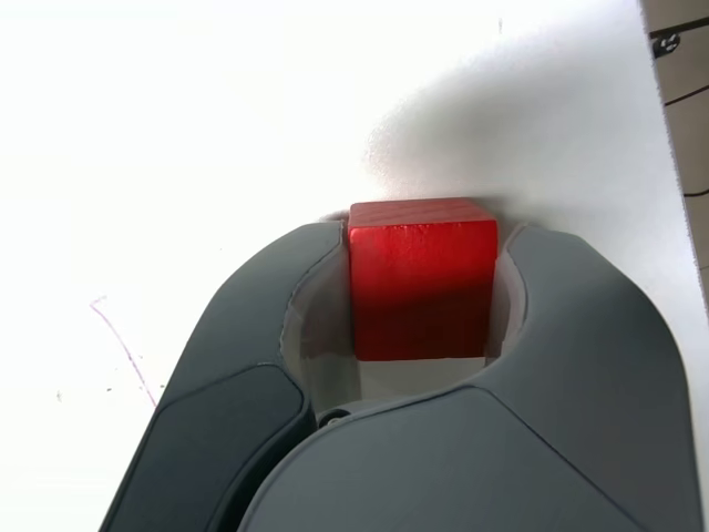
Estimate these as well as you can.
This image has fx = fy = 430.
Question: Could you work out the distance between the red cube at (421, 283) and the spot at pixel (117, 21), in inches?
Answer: 5.0

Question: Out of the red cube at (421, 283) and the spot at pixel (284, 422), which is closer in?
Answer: spot at pixel (284, 422)

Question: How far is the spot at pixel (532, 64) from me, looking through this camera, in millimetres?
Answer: 136

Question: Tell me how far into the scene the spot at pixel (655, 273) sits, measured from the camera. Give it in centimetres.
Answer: 15.2

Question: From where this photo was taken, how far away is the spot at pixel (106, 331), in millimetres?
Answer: 168

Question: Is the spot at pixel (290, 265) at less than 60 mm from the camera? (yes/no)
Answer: No

